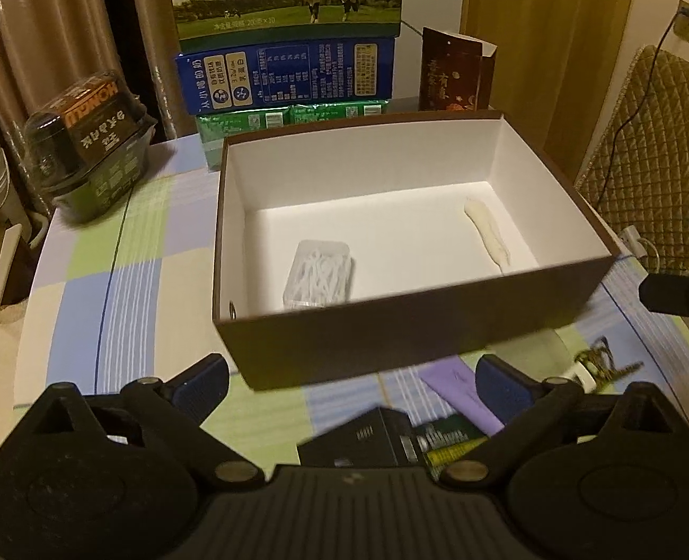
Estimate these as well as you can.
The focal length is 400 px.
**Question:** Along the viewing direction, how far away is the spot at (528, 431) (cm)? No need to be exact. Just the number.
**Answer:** 7

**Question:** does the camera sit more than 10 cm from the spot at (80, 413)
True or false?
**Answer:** false

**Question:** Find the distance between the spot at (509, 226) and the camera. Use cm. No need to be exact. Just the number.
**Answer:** 46

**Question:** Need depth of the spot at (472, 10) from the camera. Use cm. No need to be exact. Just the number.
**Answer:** 56

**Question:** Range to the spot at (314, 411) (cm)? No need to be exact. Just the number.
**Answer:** 33

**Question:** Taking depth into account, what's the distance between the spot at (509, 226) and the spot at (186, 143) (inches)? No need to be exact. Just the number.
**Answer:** 20

